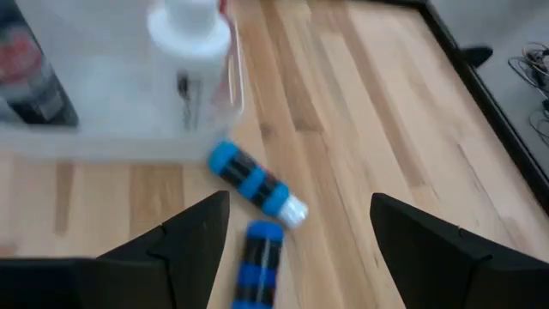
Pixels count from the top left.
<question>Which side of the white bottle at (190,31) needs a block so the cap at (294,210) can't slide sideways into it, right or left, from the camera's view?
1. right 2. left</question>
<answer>1</answer>
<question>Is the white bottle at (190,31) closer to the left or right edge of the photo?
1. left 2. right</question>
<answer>1</answer>
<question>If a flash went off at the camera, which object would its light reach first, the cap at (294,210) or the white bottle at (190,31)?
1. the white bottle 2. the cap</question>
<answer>1</answer>
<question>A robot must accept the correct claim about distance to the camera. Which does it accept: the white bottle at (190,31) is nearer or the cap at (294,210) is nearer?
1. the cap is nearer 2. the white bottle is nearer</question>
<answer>2</answer>
